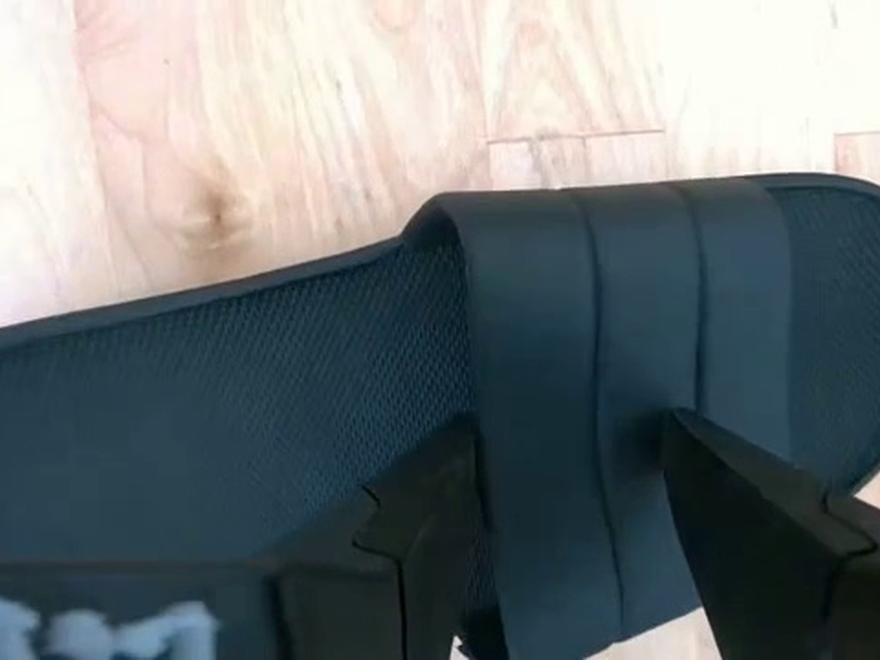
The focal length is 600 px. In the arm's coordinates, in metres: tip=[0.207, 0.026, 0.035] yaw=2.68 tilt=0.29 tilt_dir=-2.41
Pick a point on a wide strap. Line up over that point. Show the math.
Wide strap: pixel (593, 367)
Spot straight below the gripper: (564, 429)
Gap right in the picture ≈ 0.005 m
Gap up in the picture ≈ 0.012 m
Picture right, in the arm's axes = (cos(yaw), sin(yaw)) = (cos(2.68), sin(2.68)) = (-0.895, 0.445)
Picture up, in the arm's axes = (-sin(yaw), cos(yaw)) = (-0.445, -0.895)
Move = gap right × picture right + gap up × picture up = 0.005 × (-0.895, 0.445) + 0.012 × (-0.445, -0.895) = (-0.010, -0.009) m
Target = tip + move = (0.207, 0.026) + (-0.010, -0.009) = (0.197, 0.017) m
Length of the move = √((-0.010)² + (-0.009)²) = 0.013 m
Lined up before moving (within 0.02 m)? 0.013 < 0.02, so yes
